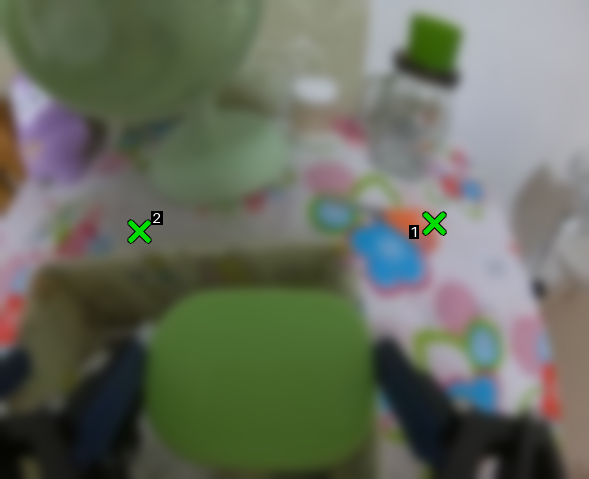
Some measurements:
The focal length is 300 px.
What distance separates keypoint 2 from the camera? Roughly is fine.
28 cm
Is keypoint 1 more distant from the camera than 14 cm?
yes
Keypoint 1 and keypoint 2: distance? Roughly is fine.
31 cm
